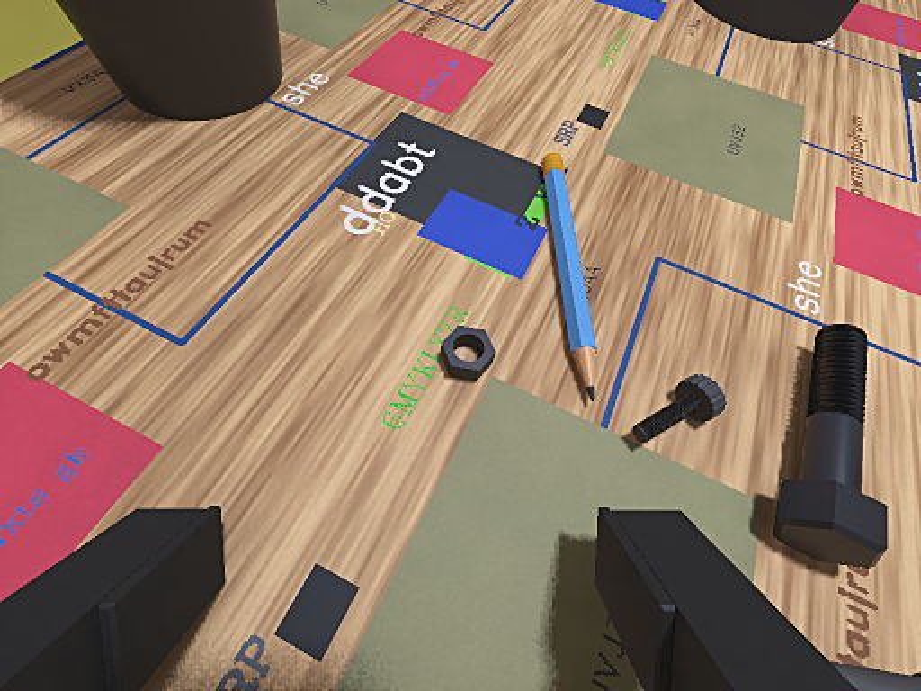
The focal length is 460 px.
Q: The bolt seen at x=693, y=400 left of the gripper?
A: No.
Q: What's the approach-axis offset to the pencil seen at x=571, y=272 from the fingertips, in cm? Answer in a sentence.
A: For the fingertips to be even with the pencil seen at x=571, y=272, the arm must advance 5.3cm.
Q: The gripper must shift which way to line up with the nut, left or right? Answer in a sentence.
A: The nut lies to the gripper's right.
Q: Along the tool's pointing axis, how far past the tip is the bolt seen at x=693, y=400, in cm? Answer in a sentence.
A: Depth-wise, along the approach, the bolt seen at x=693, y=400 lies in front of the fingers by 2.8cm.
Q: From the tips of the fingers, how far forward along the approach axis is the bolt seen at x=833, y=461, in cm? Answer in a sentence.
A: Along where the gripper points, the separation between its tips and the bolt seen at x=833, y=461 is 1.6cm.
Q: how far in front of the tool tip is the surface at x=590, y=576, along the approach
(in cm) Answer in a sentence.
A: Depth-wise, along the approach, the surface at x=590, y=576 lies in front of the fingers by 0.8cm.
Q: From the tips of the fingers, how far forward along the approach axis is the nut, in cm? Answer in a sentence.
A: Counting only the direction the gripper points, the nut is ahead of the jaw tips by 3.9cm.
